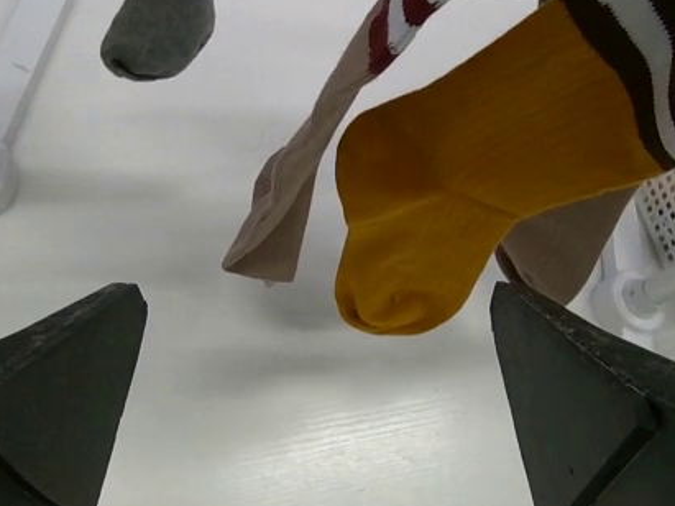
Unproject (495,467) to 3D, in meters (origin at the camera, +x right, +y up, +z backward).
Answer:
(0.114, -0.155, -0.471)

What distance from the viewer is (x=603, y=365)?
0.303 ft

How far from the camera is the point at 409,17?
0.161m

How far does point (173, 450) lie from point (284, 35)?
367 mm

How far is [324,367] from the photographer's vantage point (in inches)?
18.04

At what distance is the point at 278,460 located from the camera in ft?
1.380

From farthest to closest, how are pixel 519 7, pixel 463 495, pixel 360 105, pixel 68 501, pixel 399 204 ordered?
pixel 519 7 → pixel 360 105 → pixel 463 495 → pixel 399 204 → pixel 68 501

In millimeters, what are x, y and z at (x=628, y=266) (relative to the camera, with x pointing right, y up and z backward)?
(260, -12, -573)

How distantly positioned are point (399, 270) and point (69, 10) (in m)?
0.370

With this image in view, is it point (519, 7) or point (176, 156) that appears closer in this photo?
point (176, 156)

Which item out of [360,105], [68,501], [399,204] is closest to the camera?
[68,501]

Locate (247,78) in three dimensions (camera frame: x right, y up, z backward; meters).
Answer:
(-0.077, 0.148, -0.540)

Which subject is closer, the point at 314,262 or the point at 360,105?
the point at 314,262

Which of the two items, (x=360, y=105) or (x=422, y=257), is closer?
(x=422, y=257)

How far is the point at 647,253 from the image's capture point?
59.2 cm

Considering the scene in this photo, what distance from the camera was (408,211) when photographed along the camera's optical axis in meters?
0.293

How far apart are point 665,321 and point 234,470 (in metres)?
0.413

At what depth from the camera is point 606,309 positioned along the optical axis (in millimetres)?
553

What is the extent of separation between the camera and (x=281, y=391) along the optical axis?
0.440m

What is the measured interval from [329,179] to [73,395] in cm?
42.3

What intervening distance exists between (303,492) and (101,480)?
309 millimetres

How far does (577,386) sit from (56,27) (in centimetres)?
50.5

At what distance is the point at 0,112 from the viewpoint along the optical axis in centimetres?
43.8
